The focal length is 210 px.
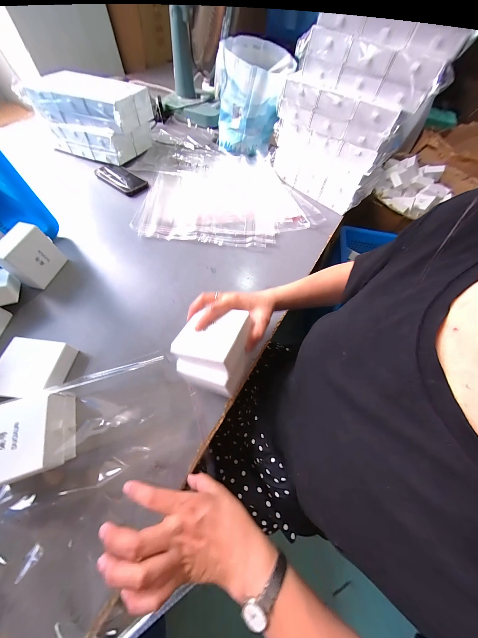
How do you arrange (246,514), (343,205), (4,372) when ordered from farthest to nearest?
(343,205)
(4,372)
(246,514)

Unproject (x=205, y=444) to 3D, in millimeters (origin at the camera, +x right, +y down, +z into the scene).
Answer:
(-54, 201, 335)

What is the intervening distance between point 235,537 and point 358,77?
853 mm

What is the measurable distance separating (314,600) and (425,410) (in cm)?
23.0

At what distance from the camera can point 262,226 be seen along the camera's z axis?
79.9cm

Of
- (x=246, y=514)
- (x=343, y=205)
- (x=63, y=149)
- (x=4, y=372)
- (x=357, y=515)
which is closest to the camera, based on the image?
(x=357, y=515)

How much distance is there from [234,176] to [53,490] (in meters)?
0.919

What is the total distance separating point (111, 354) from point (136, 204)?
45.7cm

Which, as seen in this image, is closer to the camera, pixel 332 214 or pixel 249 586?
pixel 249 586

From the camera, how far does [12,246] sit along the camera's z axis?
38.1 cm

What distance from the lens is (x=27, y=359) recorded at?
346mm

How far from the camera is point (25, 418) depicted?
10.73 inches

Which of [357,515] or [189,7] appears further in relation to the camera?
[189,7]

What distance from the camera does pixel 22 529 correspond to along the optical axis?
10.82 inches

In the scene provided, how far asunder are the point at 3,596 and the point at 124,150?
38.11 inches

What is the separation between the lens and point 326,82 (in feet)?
1.691

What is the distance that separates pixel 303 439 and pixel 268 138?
3.148 ft

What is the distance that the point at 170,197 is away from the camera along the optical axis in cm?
68.6

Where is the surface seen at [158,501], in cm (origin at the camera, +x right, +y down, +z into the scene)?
(-8.7, 19.7, 22.5)

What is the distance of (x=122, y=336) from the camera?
1.543 feet

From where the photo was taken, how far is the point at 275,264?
0.534 metres

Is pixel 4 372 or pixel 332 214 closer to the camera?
pixel 4 372

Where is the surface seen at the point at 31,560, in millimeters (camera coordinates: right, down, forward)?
(-258, 300, 258)
